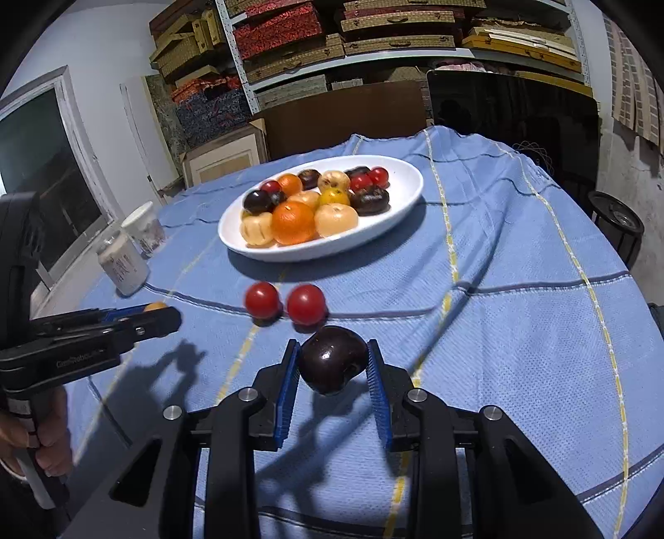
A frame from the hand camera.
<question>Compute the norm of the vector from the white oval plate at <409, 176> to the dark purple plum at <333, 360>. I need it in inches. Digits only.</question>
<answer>10.6</answer>
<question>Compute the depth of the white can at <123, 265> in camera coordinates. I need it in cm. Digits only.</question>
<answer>28.1</answer>
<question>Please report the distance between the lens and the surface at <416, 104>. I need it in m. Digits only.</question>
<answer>0.942</answer>
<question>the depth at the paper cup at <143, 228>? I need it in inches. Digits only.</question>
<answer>13.5</answer>
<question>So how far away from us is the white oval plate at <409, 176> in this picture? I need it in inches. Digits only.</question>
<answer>11.6</answer>
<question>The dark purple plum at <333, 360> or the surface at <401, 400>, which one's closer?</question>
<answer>surface at <401, 400></answer>
